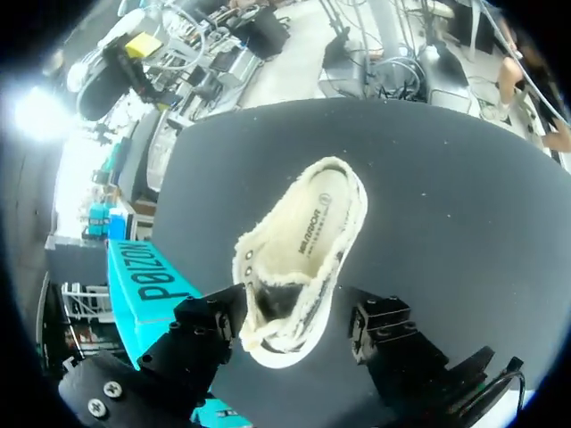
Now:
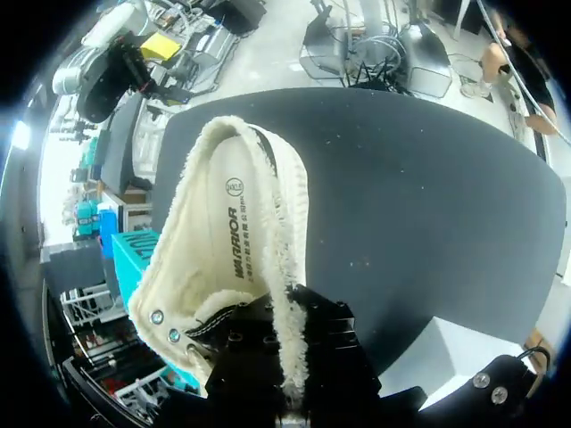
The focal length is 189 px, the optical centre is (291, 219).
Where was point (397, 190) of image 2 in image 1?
[418, 218]
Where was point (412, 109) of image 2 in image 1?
[435, 117]
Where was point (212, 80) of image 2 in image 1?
[235, 102]
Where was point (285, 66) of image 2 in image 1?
[305, 90]
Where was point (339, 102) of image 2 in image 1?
[349, 111]
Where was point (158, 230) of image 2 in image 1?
[155, 244]
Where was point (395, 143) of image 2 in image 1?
[416, 158]
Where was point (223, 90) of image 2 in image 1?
hidden
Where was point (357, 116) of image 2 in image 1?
[369, 126]
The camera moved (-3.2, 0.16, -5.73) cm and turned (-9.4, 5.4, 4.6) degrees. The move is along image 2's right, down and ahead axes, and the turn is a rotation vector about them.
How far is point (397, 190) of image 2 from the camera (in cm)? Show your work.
Match in image 1: (418, 218)
Lens distortion: too large to triangulate
Depth ≈ 23.7 cm
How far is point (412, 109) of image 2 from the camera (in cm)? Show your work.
Match in image 1: (435, 117)
Lens distortion: too large to triangulate
Depth ≈ 21.1 cm
